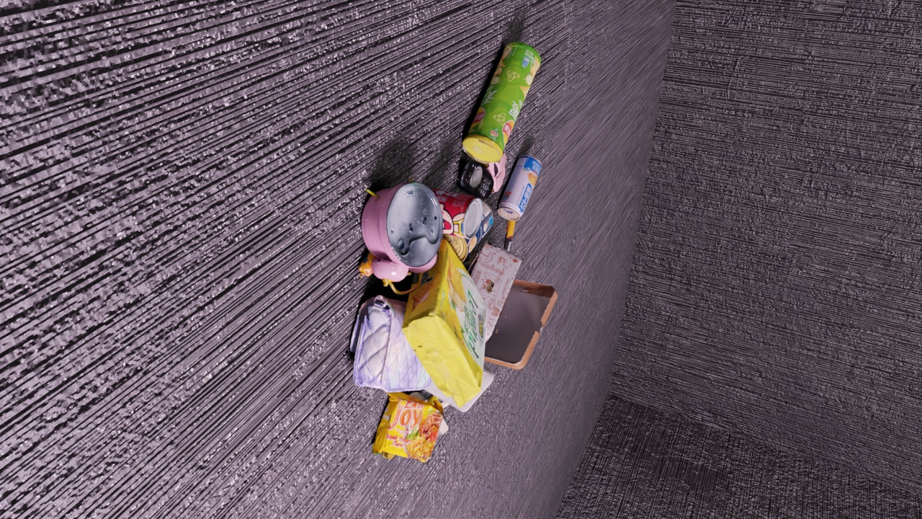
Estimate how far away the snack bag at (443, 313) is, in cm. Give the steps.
Opposite edges: (444, 238), (459, 408)
Real size parallel to the image plane ~ 25.9 cm
Size in the image = sqrt((459 - 444)**2 + (408 - 238)**2) = 171 px
Focal length ~ 660 px
Depth = focal length * real size / size in the image = 660 * 25.9 / 171 = 100.0 cm
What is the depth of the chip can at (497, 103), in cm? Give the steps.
Opposite edges: (527, 44), (475, 161)
Real size parallel to the image plane ~ 22.4 cm
Size in the image = sqrt((527 - 475)**2 + (161 - 44)**2) = 128 px
Depth = focal length * real size / size in the image = 660 * 22.4 / 128 = 115.5 cm
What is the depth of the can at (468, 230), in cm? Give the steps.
Opposite edges: (463, 195), (463, 261)
Real size parallel to the image plane ~ 11.1 cm
Size in the image = 261 - 195 = 66 px
Depth = focal length * real size / size in the image = 660 * 11.1 / 66 = 111.0 cm
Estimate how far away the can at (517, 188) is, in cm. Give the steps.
Opposite edges: (533, 156), (506, 219)
Real size parallel to the image plane ~ 14.3 cm
Size in the image = sqrt((533 - 506)**2 + (219 - 156)**2) = 69 px
Depth = focal length * real size / size in the image = 660 * 14.3 / 69 = 136.8 cm
